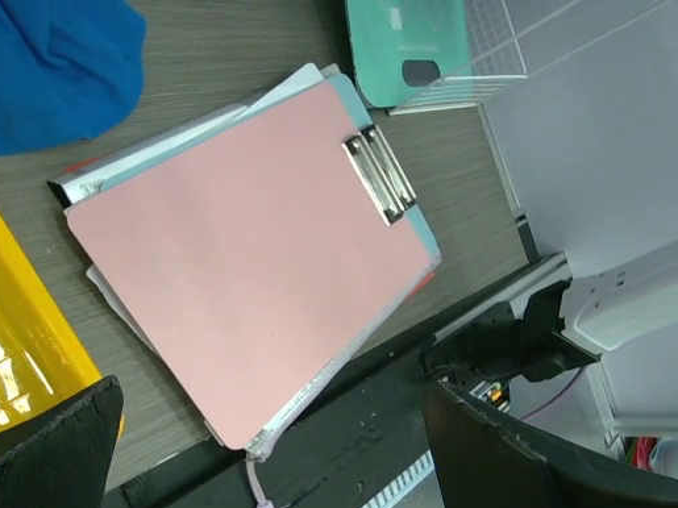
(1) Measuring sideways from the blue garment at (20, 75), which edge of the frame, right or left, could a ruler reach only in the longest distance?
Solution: right
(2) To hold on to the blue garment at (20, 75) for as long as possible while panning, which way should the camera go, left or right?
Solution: left
